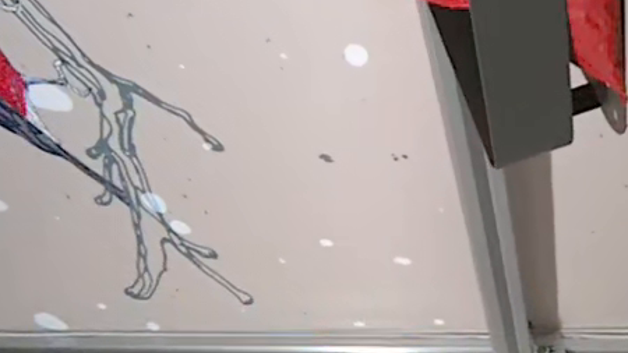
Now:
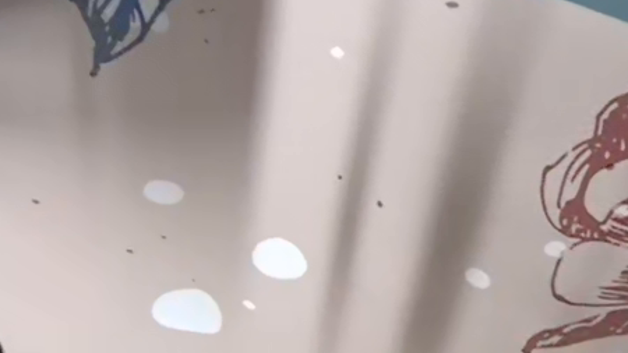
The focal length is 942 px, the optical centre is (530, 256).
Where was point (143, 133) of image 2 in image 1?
out of view
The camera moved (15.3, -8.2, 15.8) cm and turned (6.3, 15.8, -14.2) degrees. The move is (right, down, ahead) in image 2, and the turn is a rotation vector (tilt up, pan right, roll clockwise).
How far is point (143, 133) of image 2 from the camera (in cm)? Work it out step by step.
Match in image 1: out of view, so can't triangulate
Estimated depth ≈ 34.8 cm
